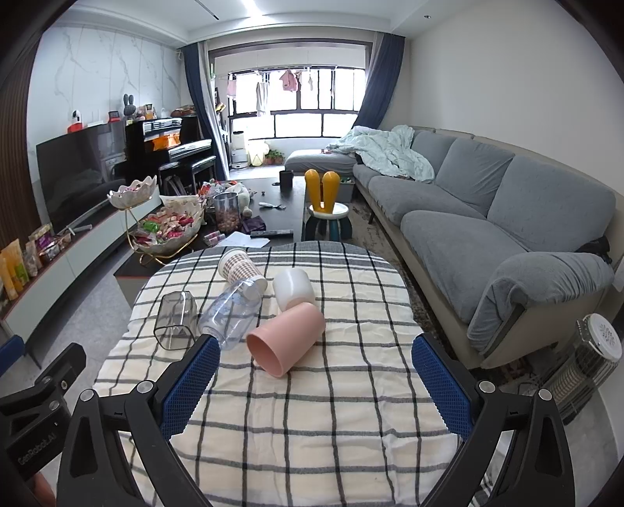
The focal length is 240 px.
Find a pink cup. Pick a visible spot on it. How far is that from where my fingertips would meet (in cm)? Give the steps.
Where the fingertips would meet: pixel (317, 334), depth ≈ 12.9 cm
Pink cup: pixel (280, 342), depth ≈ 29.1 cm
Forward = object depth - fingertip depth = 29.1 - 12.9 = 16.2 cm
Right of the fingertips ≈ -4.5 cm
Down from the fingertips ≈ 5.6 cm
Total distance = sqrt(forward^2 + right^2 + down^2) = sqrt(16.2^2 + (-4.5)^2 + 5.6^2) = 17.7 cm
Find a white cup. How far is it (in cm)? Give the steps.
Location: (293, 289)
Opposite edges: (274, 292), (310, 284)
Size in the image = sqrt((310 - 274)^2 + (292 - 284)^2) = 37 px
True size ≈ 6.4 cm
Distance from the camera = focal length * true size / size in the image = 240 * 6.4 / 37 = 41.5 cm
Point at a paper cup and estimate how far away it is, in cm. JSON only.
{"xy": [237, 266], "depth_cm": 43.7}
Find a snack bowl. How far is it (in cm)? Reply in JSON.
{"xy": [131, 196], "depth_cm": 55.6}
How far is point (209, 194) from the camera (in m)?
1.09
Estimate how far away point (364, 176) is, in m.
1.88
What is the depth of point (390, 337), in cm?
37.1
